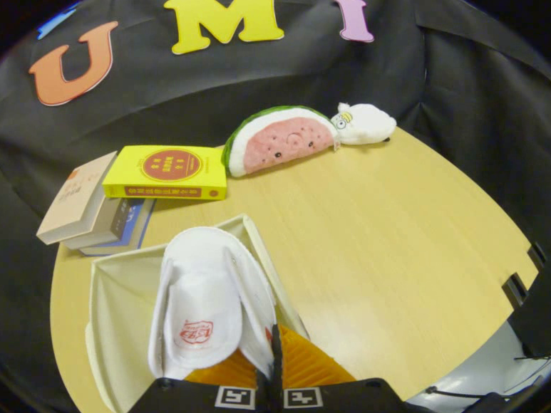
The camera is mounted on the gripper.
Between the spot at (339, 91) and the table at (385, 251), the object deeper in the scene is the spot at (339, 91).
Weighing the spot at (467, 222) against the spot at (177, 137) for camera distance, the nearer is the spot at (467, 222).
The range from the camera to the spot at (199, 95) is 24 inches.
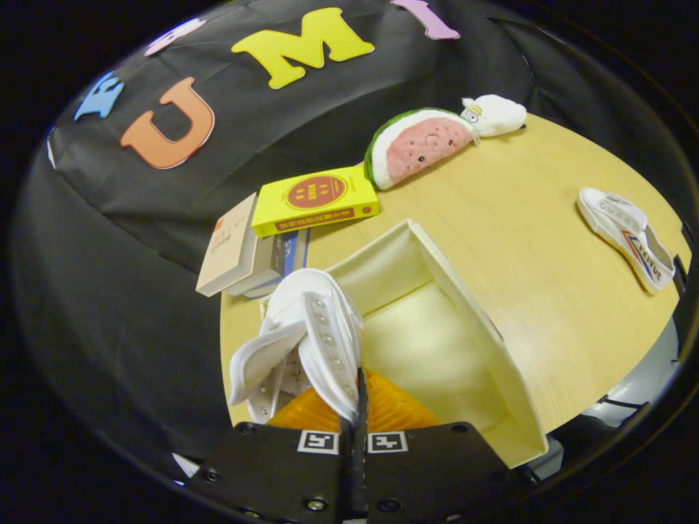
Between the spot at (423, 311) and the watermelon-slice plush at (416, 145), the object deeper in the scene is the watermelon-slice plush at (416, 145).
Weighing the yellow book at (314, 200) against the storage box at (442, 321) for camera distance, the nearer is the storage box.
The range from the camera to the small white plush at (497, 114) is 14 inches.
